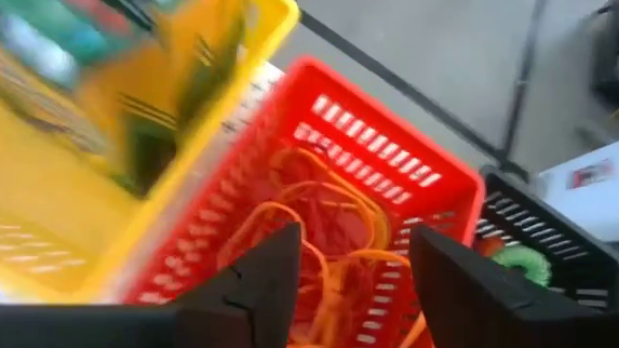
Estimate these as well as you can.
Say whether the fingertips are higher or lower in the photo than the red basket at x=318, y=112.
Lower.
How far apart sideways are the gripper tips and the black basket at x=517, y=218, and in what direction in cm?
10.1cm right.
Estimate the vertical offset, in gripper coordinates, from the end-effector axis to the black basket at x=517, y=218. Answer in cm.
4.0cm down.
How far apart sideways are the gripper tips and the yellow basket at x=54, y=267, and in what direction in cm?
10.6cm left.
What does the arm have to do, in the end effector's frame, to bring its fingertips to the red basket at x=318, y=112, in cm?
1.6cm left, 2.2cm up, 8.7cm forward.
